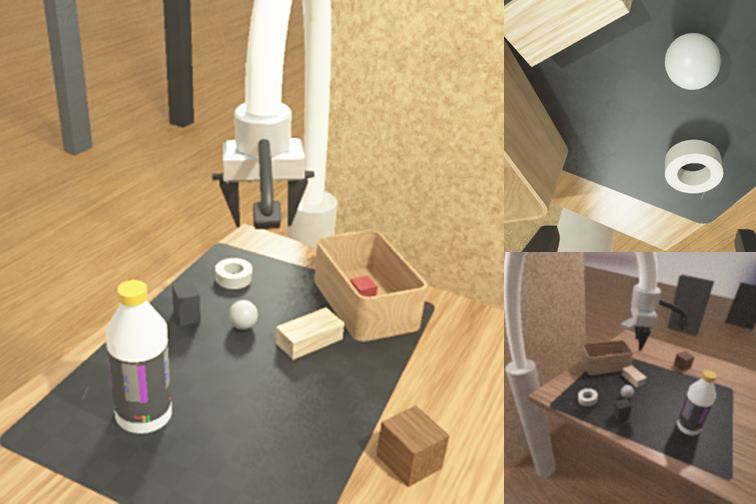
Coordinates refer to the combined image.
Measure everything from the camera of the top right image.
distant one of the ball at [692, 61], pixel [600, 141] = pixel [600, 141]
the ball at [692, 61] distance from the block at [560, 14] = 90 millimeters
farther one between pixel [696, 246] and the block at [560, 14] = pixel [696, 246]
depth gap pixel [584, 143] vs pixel [685, 22] = 87 millimeters
estimated depth of pixel [748, 56] = 249 millimeters
